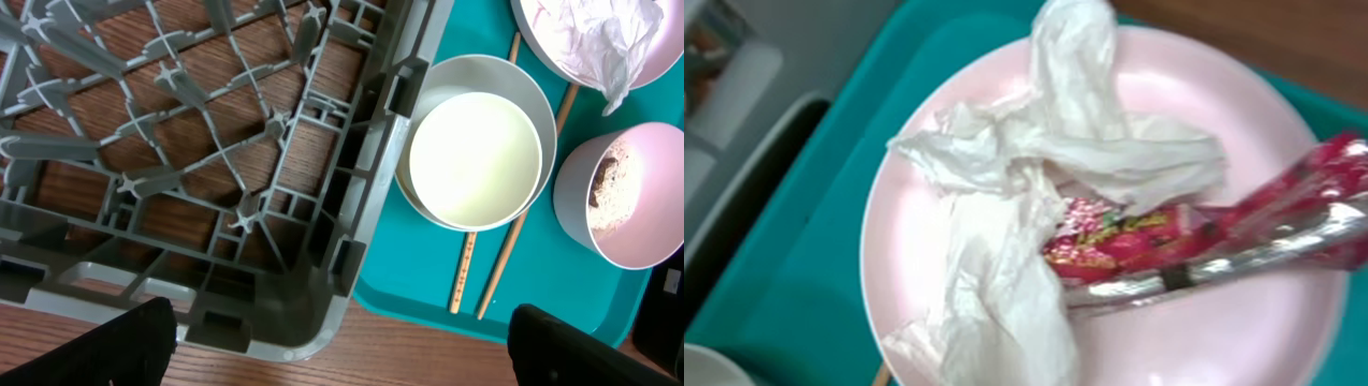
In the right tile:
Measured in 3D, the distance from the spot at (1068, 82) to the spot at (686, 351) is 18.7 cm.
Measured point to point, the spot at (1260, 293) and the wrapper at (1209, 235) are 4.4 cm apart.
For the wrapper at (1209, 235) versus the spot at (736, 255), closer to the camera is the wrapper at (1209, 235).
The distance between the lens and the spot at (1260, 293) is 23.6 cm.
